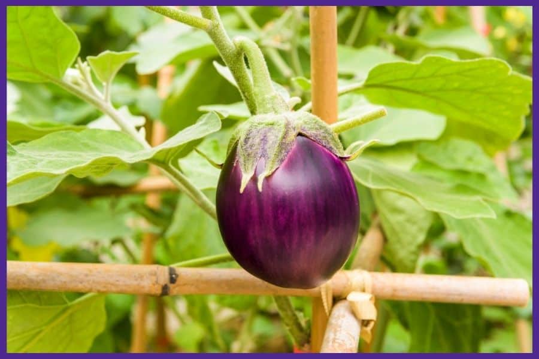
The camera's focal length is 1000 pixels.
> How wide is the vertical bamboo pole at x=323, y=109, so I know how far to open the claw, in millimeters? Leave out the unit.
16
> For a two-finger grasp, how wide is the purple eggplant, in millimeters? Leave out the unit.
92
> Is it the large green leaf at x=95, y=150 or the purple eggplant that's farther from the camera?
large green leaf
> Of the eggplant calyx at x=277, y=141 and the eggplant leaf at x=420, y=189, which lies nearer to the camera?
eggplant calyx
> Tell me the distance between the camera and the bamboo stake at x=254, y=285. (Unit: millimeters) Leave out the unit.
730
